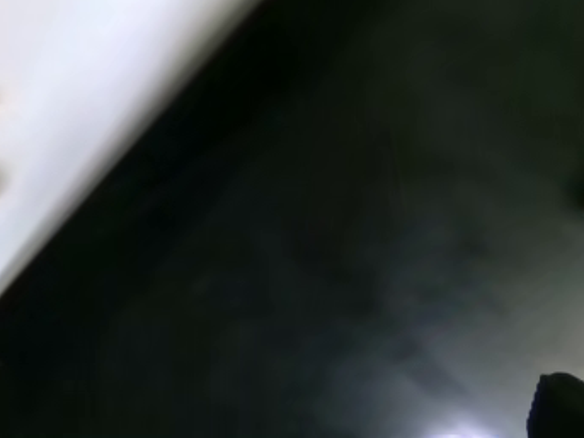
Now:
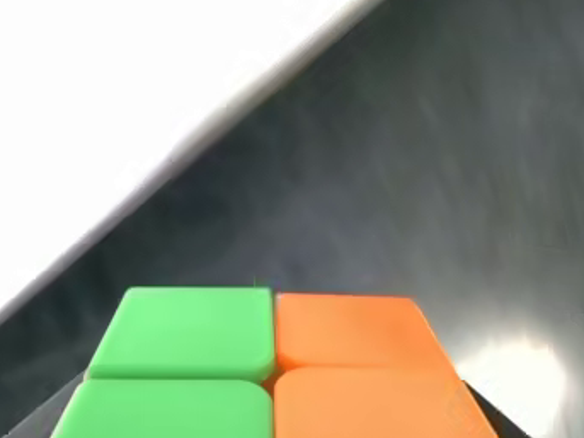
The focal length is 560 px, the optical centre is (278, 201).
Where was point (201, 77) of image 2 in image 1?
out of view
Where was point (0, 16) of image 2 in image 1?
out of view
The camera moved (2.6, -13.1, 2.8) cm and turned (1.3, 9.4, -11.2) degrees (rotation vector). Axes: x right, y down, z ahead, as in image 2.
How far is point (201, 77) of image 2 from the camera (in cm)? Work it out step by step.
Match in image 1: out of view, so can't triangulate
Depth by eye ~ 22.1 cm
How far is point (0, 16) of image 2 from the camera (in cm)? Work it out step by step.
Match in image 1: out of view, so can't triangulate
Depth by eye ~ 23.2 cm
